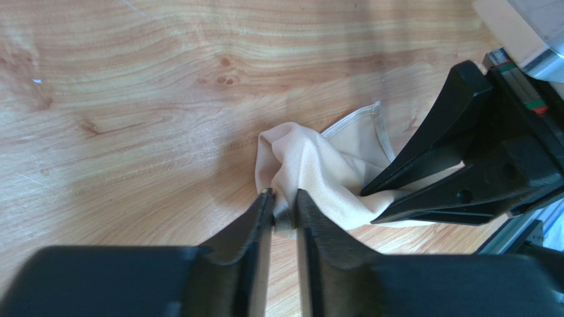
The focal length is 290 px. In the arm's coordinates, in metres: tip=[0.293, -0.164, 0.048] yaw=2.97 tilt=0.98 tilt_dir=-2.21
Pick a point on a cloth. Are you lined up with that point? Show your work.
Cloth: pixel (291, 155)
Spot straight below the gripper: (284, 197)
Error right in the image ≈ 0.008 m
Error up in the image ≈ 0.022 m
Image right, in the arm's axes = (cos(yaw), sin(yaw)) = (cos(2.97), sin(2.97)) = (-0.985, 0.171)
Image up, in the arm's axes = (-sin(yaw), cos(yaw)) = (-0.171, -0.985)
Move = error right × image right + error up × image up = 0.008 × (-0.985, 0.171) + 0.022 × (-0.171, -0.985) = (-0.012, -0.020) m
Goal = tip + move = (0.293, -0.164) + (-0.012, -0.020) = (0.281, -0.184) m
Length of the move = √((-0.012)² + (-0.020)²) = 0.023 m
Lined up (within 0.02 m)? 0.023 ≥ 0.02, so no
